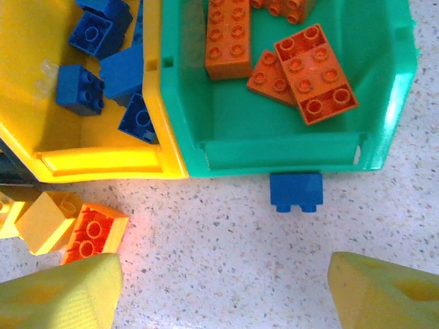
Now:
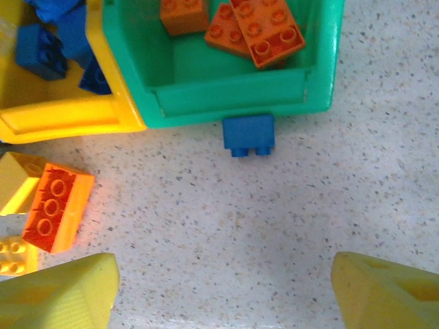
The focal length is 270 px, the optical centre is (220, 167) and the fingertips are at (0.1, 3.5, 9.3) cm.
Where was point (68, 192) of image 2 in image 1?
[105, 236]
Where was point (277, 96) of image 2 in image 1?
[328, 156]
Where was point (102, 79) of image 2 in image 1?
[143, 123]
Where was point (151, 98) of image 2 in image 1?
[199, 152]
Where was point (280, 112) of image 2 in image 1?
[329, 170]
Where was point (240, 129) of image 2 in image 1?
[288, 186]
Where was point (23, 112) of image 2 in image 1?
[65, 155]
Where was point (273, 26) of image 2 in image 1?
[325, 84]
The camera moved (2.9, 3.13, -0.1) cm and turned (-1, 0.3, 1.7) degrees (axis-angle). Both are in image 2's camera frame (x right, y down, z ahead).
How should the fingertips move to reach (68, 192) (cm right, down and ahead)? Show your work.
Match in image 1: (105, 236)
Lens distortion: small
Without the rotation = (105, 236) rotated by (1, -0.3, -1.7) degrees = (106, 235)
Parallax in y = 235 - 192 = 43 px
Pixels from centre = 235 - 167 = 68 px
Depth = (focal length * move down - pixels from centre * move ahead) / parallax = (270 * 3.13 - 68 * (-0.1)) / 43 = (845.1 - (-6.8)) / 43 = 851.9 / 43 = 19.8 cm
Right of the camera ~ -11.3 cm
Down from the camera ~ 1.9 cm
From the fingertips = (right, down, depth) - fingertips = (-11.3, 1.9, 19.8) - (0.1, 3.5, 9.3) = (-11.4, -1.6, 10.5) cm
Between the fingers? no
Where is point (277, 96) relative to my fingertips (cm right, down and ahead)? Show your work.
Match in image 1: (328, 156)
Lens distortion: small
Without the rotation = (328, 156) rotated by (1, -0.3, -1.7) degrees = (326, 148)
Parallax in y = 148 - 96 = 52 px
Pixels from centre = 148 - 167 = -19 px
Depth = (focal length * move down - pixels from centre * move ahead) / parallax = (270 * 3.13 - (-19) * (-0.1)) / 52 = (845.1 - 1.9) / 52 = 843.2 / 52 = 16.2 cm
Right of the camera = (x - centre x) * depth / focal length = (277 - 220) * 16.2 / 270 = 3.4 cm
Down from the camera = (y - centre y) * depth / focal length = (96 - 167) * 16.2 / 270 = -4.3 cm
From the fingertips = (right, down, depth) - fingertips = (3.4, -4.3, 16.2) - (0.1, 3.5, 9.3) = (3.3, -7.8, 6.9) cm
Between the fingers? no
